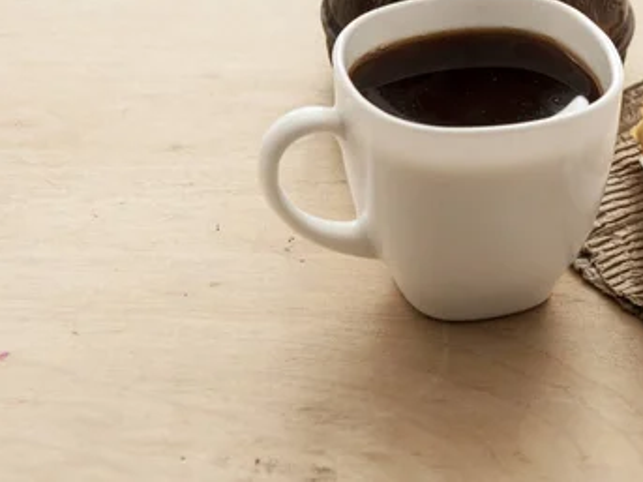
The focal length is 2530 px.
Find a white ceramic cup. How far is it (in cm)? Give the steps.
Pixel: (463, 175)
Edge pixels: (299, 231), (621, 100)
Size in pixels = sqrt((621 - 299)**2 + (231 - 100)**2) = 348 px
True size ~ 10.4 cm
Distance = focal length * true size / size in pixels = 2530 * 10.4 / 348 = 75.6 cm
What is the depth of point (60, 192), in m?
0.840
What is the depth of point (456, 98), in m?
0.775
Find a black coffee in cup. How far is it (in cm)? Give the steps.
Pixel: (473, 77)
Edge pixels: (351, 77), (595, 79)
Size in pixels = sqrt((595 - 351)**2 + (79 - 77)**2) = 244 px
True size ~ 7.6 cm
Distance = focal length * true size / size in pixels = 2530 * 7.6 / 244 = 78.8 cm
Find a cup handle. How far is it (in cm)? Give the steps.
Pixel: (289, 210)
Edge pixels: (280, 119), (342, 252)
Size in pixels = sqrt((342 - 280)**2 + (252 - 119)**2) = 147 px
True size ~ 4.5 cm
Distance = focal length * true size / size in pixels = 2530 * 4.5 / 147 = 77.4 cm
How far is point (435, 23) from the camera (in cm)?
79.9
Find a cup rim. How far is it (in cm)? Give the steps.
Pixel: (493, 128)
Edge pixels: (332, 60), (621, 68)
Size in pixels = sqrt((621 - 332)**2 + (68 - 60)**2) = 289 px
True size ~ 8.7 cm
Distance = focal length * true size / size in pixels = 2530 * 8.7 / 289 = 76.2 cm
